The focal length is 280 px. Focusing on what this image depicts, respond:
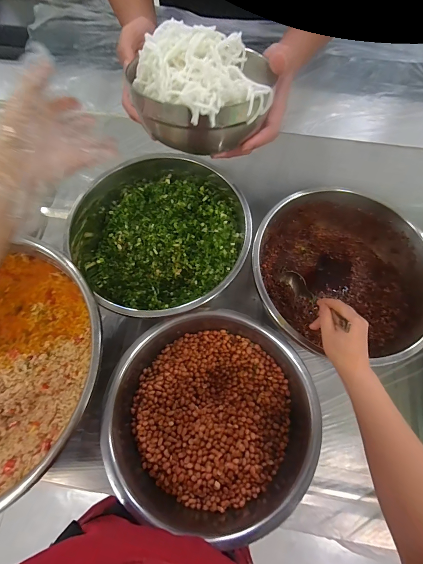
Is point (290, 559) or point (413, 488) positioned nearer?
point (413, 488)

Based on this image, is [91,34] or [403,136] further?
[91,34]

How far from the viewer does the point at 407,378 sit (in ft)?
1.942

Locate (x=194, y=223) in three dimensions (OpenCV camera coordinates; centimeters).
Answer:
(-3.7, -12.4, 61.0)

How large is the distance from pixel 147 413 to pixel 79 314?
0.217m

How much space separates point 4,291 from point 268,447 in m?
0.557

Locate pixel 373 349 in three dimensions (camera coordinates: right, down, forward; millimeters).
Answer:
(304, 126, 534)

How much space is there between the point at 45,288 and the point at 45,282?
0.011 meters

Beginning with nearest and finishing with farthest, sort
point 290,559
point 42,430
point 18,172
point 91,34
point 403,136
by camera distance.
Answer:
1. point 18,172
2. point 42,430
3. point 403,136
4. point 91,34
5. point 290,559

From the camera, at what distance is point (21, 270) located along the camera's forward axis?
55.2cm

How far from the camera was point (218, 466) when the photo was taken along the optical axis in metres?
0.460

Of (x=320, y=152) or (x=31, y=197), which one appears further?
(x=320, y=152)

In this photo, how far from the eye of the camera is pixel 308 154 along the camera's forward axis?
54.1 cm

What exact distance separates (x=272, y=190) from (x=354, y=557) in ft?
4.371

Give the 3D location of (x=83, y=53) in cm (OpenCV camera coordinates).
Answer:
(-26.5, -47.6, 59.1)

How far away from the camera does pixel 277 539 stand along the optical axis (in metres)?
1.192

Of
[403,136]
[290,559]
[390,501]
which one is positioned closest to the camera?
[390,501]

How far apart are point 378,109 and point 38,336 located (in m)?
0.744

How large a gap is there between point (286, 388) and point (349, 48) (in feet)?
2.147

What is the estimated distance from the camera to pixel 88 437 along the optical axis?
0.550 meters

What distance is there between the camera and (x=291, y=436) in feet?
1.646

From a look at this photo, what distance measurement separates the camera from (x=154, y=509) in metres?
0.470

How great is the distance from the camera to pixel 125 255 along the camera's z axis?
2.124ft
